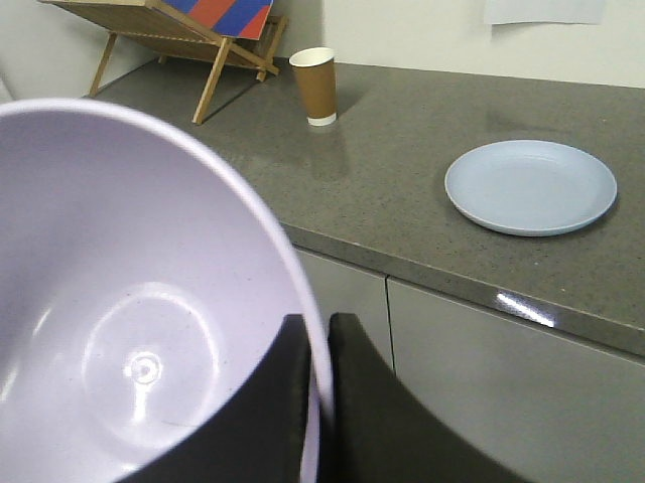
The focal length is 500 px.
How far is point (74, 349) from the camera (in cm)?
16.8
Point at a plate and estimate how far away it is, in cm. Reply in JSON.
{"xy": [525, 188], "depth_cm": 75.1}
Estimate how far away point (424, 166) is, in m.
0.853
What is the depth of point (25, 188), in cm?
14.3
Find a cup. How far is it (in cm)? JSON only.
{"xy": [312, 64], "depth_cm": 93.9}
